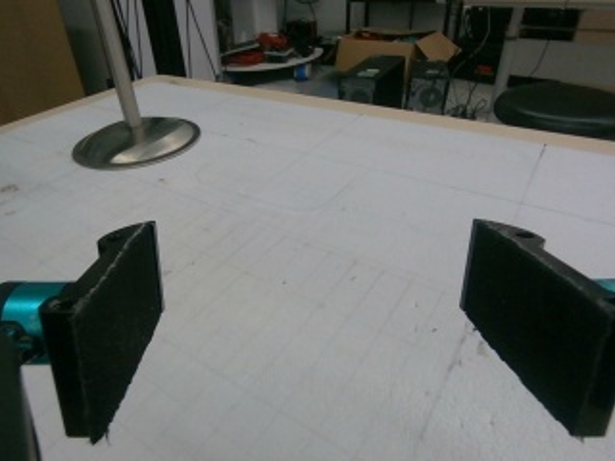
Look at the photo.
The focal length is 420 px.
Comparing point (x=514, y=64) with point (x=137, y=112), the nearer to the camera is point (x=137, y=112).
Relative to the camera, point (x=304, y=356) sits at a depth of 9 inches.
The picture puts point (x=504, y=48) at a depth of 72 inches.
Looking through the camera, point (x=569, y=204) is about 14 inches away.
